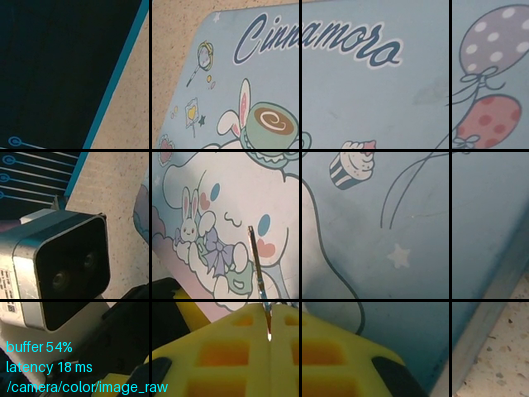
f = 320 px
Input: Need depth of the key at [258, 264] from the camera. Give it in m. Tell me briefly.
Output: It's about 0.106 metres away.
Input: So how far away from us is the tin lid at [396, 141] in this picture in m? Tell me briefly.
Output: The depth is 0.086 metres.
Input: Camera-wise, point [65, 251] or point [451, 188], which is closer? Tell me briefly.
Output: Point [451, 188] is closest.
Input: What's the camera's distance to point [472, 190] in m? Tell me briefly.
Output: Approximately 0.073 metres.
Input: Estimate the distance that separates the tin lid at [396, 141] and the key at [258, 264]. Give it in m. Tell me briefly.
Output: Around 0.056 metres.
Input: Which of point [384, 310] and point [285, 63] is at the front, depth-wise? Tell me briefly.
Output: Point [384, 310], I think.
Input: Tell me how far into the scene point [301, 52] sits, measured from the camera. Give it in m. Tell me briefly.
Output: Approximately 0.121 metres.
